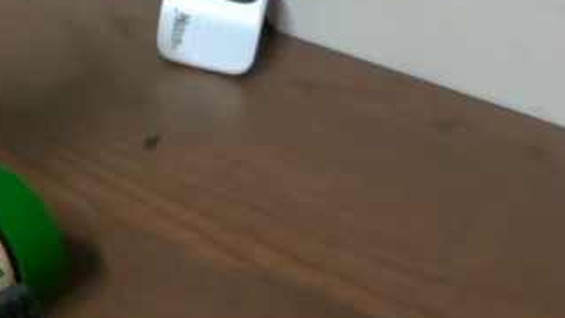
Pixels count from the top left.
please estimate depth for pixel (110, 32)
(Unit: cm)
53.9 cm
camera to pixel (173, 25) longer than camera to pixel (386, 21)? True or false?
false
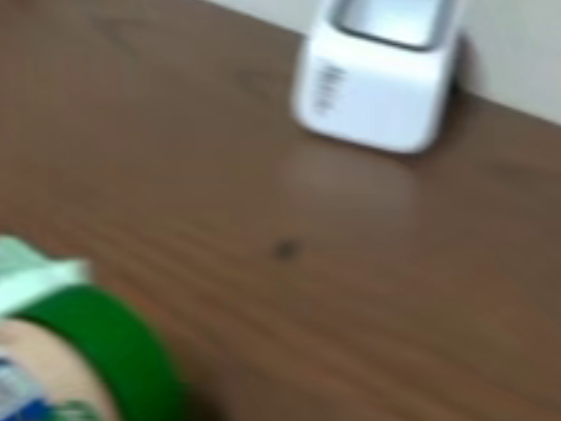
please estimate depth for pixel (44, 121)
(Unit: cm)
50.7 cm
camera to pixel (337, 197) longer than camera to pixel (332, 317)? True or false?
true
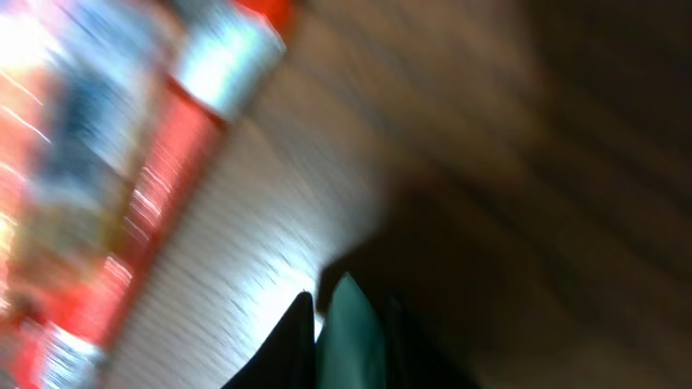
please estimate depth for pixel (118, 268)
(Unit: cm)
10.2 cm
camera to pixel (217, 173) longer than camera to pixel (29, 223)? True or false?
true
